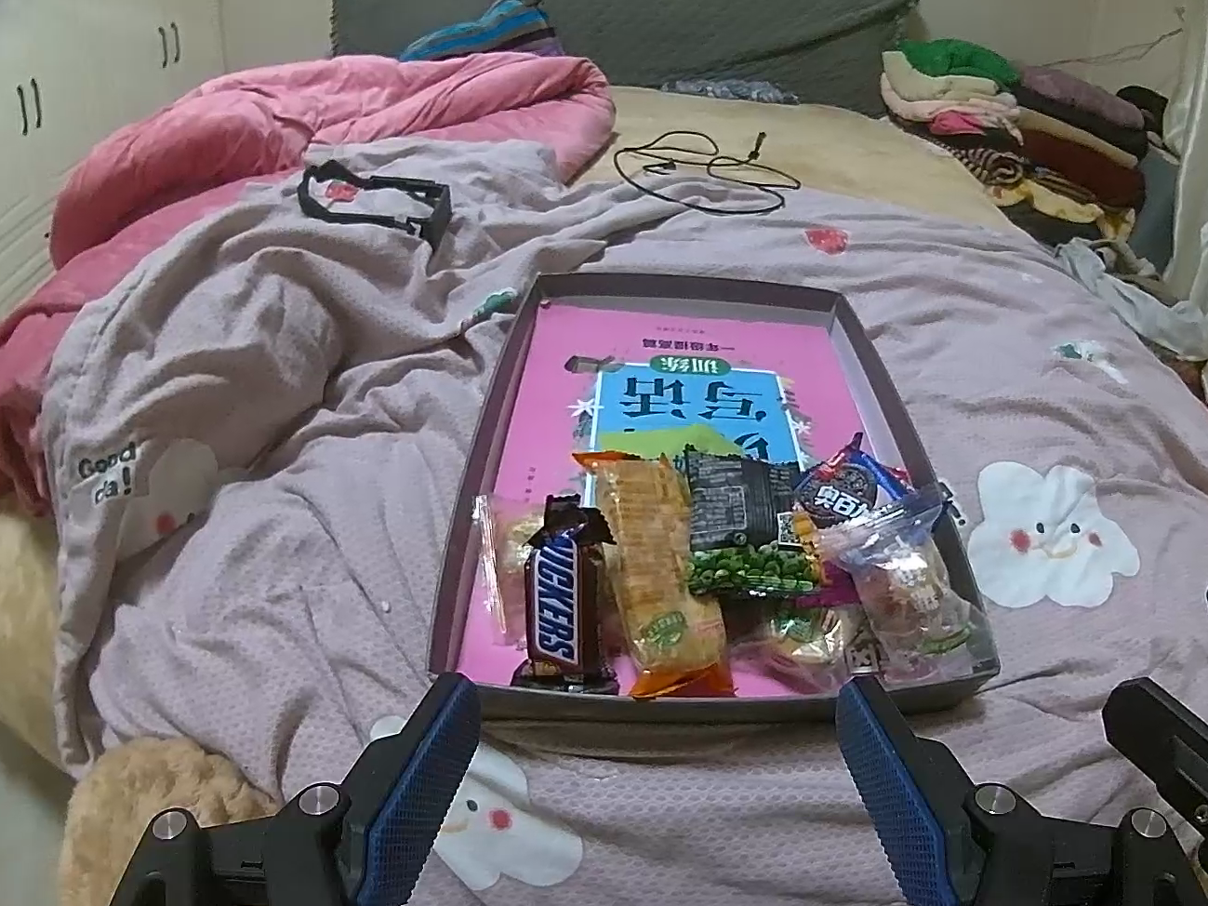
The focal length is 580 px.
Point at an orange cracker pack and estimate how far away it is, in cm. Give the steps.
Location: (662, 579)
Edges: (640, 459), (680, 679)
Size in the image = sqrt((680 - 640)^2 + (679 - 459)^2) = 224 px
Real size: about 8.5 cm
Depth = focal length * real size / size in the image = 580 * 8.5 / 224 = 22.0 cm
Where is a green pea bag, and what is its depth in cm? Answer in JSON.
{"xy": [745, 536], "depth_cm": 20.7}
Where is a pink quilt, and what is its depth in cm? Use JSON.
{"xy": [324, 117], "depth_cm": 57.3}
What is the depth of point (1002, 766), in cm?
20.3
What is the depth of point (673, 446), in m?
0.27
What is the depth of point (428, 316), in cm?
37.4
